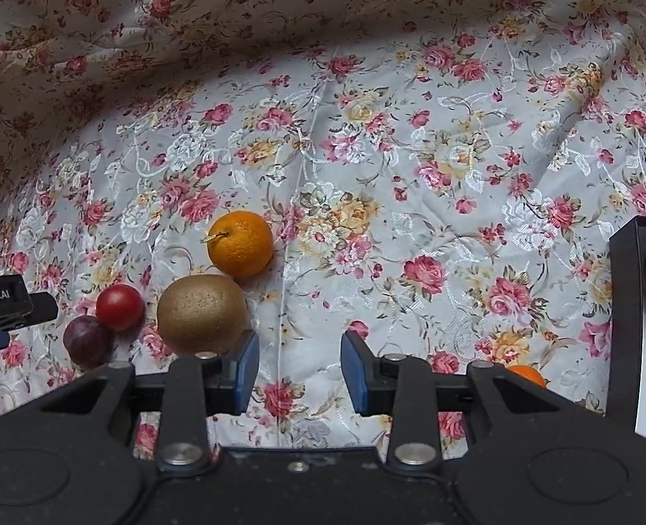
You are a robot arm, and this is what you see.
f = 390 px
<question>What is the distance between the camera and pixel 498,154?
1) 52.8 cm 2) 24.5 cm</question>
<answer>2</answer>
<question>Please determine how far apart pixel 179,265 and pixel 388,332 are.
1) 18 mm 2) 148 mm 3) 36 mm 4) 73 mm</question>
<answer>2</answer>
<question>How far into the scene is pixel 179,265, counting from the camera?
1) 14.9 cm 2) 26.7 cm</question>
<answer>2</answer>
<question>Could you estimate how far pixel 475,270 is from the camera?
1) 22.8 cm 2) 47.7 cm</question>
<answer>1</answer>
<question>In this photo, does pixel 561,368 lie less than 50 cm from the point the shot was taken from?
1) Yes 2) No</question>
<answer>1</answer>
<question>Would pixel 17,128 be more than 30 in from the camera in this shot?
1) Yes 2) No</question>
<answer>2</answer>
